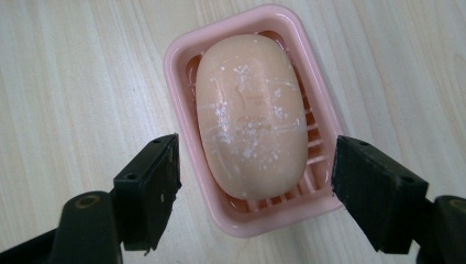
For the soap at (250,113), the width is 5.6 cm.
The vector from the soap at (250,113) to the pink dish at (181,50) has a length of 5.7 cm.
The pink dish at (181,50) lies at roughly 13.9 cm from the camera.
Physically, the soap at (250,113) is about 9.0 cm in length.
